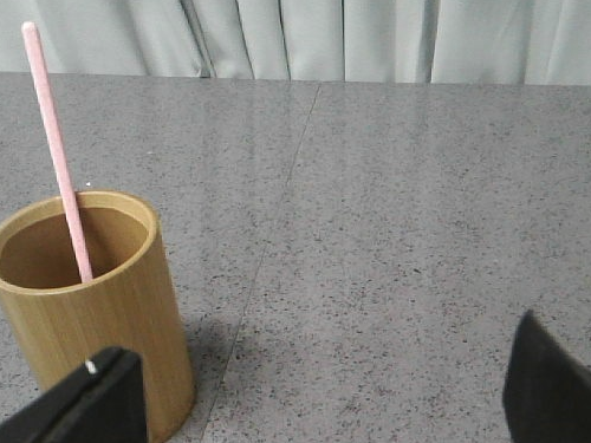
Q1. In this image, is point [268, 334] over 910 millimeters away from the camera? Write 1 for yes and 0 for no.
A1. 0

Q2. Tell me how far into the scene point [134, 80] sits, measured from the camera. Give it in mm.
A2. 775 millimeters

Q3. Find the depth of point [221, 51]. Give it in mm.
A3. 747 millimeters

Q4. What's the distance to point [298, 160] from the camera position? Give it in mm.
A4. 592 millimeters

